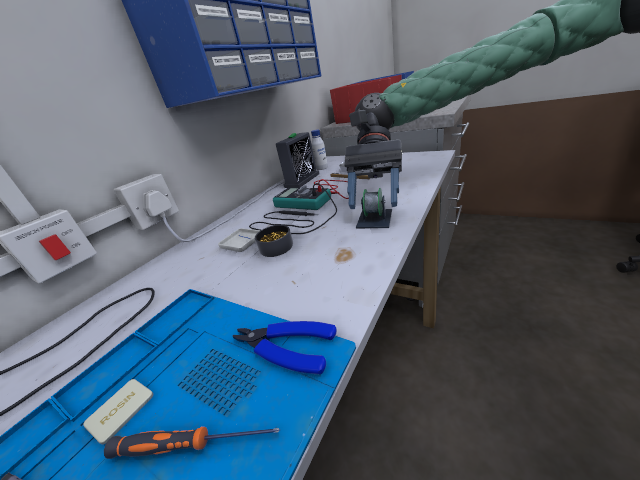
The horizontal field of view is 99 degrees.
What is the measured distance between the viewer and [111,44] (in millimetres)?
492

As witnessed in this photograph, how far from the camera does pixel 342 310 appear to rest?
35.9cm

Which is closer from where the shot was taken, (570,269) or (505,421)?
(505,421)

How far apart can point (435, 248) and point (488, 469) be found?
654 millimetres

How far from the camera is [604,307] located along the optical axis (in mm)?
1138

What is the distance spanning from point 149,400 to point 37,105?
1.545 feet

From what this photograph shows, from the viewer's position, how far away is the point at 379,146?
1.793 feet

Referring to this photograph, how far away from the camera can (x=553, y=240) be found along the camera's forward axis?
1.561 m

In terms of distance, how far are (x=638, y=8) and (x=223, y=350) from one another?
847 mm

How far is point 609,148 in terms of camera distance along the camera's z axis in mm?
1457

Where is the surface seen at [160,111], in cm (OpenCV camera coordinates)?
(-33.3, -26.9, 57.5)

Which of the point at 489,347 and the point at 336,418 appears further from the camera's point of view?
the point at 489,347

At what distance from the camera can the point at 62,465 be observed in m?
0.251

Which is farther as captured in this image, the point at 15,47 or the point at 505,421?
the point at 505,421

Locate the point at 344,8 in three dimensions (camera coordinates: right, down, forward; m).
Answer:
(0.103, -0.973, 1.157)

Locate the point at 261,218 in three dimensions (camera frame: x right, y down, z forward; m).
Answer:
(-0.143, -0.053, 0.673)

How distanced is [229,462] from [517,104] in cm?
200.8

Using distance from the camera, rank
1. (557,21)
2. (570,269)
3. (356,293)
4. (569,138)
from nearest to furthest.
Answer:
(356,293) → (557,21) → (570,269) → (569,138)

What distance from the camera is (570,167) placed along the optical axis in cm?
157.5

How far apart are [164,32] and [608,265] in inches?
75.96

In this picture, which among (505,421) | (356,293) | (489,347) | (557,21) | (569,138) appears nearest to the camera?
(356,293)

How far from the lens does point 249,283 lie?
0.449 meters

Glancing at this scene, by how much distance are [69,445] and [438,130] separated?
41.31 inches
